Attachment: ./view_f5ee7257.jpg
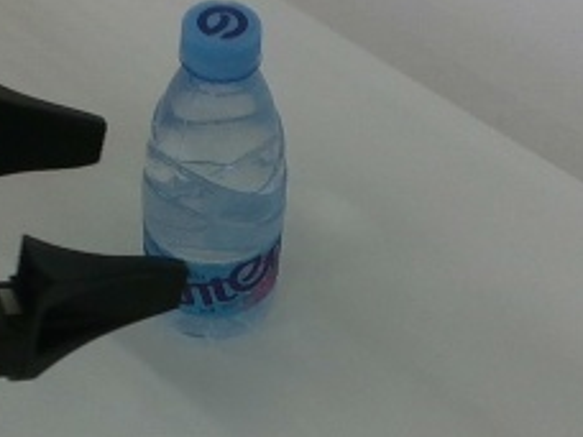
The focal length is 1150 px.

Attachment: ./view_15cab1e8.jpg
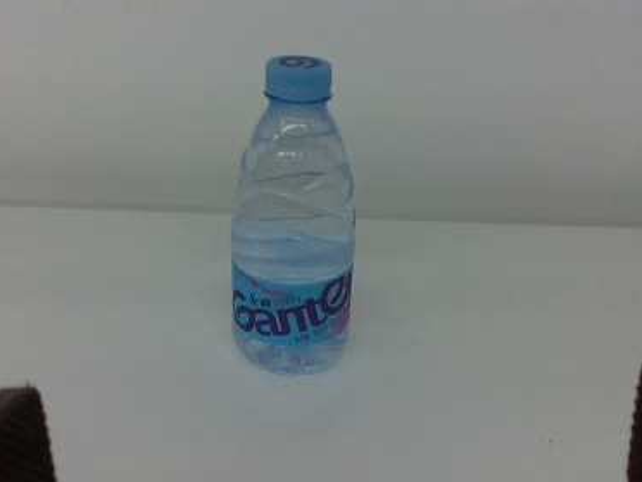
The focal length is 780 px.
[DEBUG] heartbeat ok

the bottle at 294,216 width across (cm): 6.2
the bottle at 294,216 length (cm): 16.8
